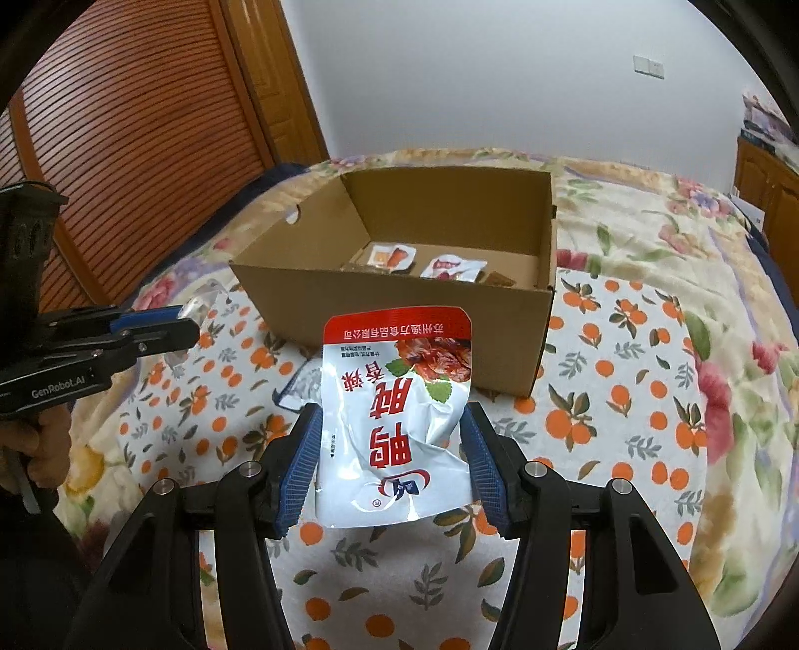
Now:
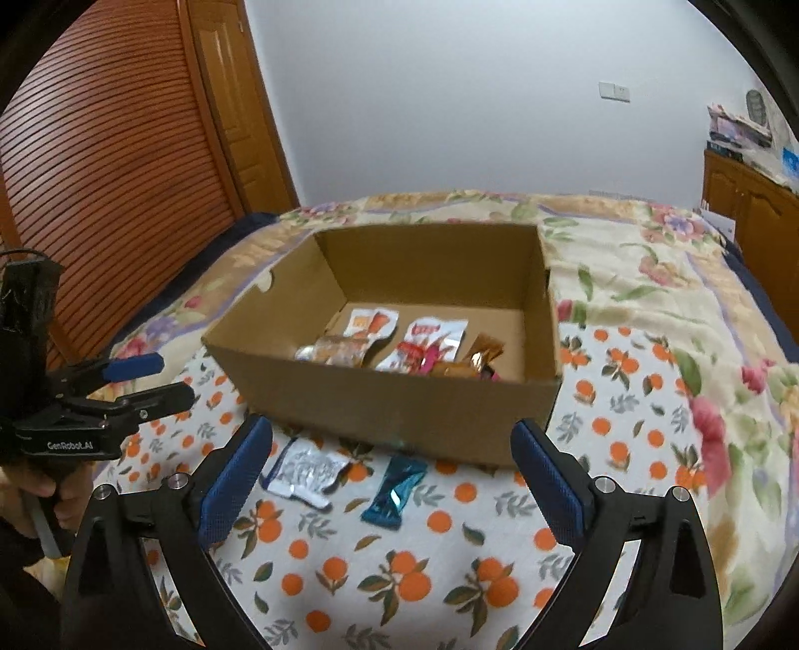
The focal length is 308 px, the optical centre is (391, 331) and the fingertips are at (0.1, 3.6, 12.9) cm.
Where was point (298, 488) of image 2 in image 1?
[308, 402]
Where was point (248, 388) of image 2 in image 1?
[269, 308]
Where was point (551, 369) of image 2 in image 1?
[546, 285]
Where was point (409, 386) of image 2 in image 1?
[413, 289]
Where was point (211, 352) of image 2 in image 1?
[237, 283]
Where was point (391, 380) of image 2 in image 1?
[398, 283]
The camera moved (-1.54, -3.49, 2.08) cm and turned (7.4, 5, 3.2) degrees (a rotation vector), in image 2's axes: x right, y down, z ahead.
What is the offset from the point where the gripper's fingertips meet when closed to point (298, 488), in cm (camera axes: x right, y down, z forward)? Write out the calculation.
Match in image 1: (308, 402)
Lens distortion: too large to triangulate
Depth by eye ≈ 24.0 cm
Right of the camera ≈ -8.3 cm
Down from the camera ≈ 14.0 cm
From the fingertips = (right, down, depth) − fingertips = (-8.3, 14.0, 24.0) − (0.1, 3.6, 12.9) = (-8.4, 10.4, 11.1) cm
Between the fingers? no
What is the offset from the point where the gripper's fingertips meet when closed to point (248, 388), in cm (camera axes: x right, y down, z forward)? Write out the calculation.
Match in image 1: (269, 308)
Lens distortion: too large to triangulate
Depth by eye ≈ 28.8 cm
Right of the camera ≈ -14.6 cm
Down from the camera ≈ 5.9 cm
From the fingertips = (right, down, depth) − fingertips = (-14.6, 5.9, 28.8) − (0.1, 3.6, 12.9) = (-14.7, 2.3, 15.9) cm
Between the fingers? no
